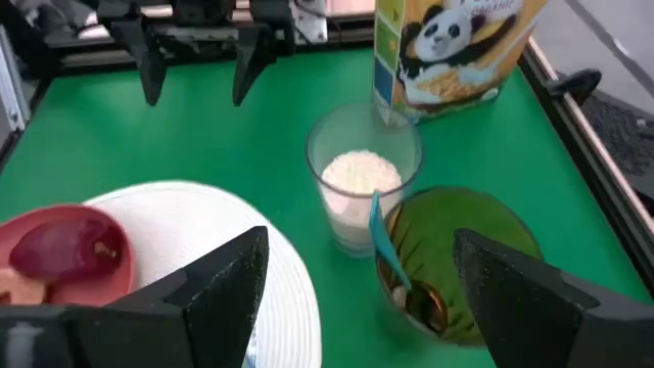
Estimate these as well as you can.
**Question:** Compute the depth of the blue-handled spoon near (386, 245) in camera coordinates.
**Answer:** Somewhere near 18.9 centimetres.

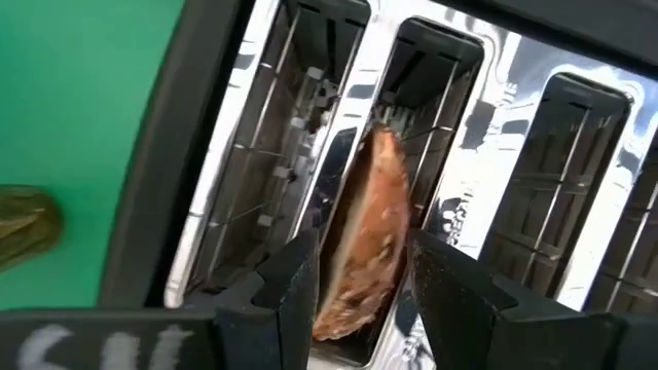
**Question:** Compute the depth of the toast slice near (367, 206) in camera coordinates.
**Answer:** Somewhere near 11.0 centimetres.

